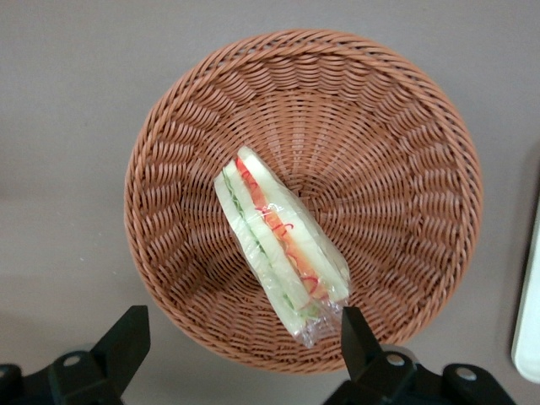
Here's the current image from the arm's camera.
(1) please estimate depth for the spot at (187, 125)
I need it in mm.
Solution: 271 millimeters
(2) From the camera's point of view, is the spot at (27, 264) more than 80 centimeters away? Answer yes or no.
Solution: no
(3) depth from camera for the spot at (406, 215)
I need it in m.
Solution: 0.308 meters
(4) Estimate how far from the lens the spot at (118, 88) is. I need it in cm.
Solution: 30.1 centimeters
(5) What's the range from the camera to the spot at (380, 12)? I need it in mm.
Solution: 280 millimeters
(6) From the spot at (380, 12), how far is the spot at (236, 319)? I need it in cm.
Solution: 30.9 centimeters
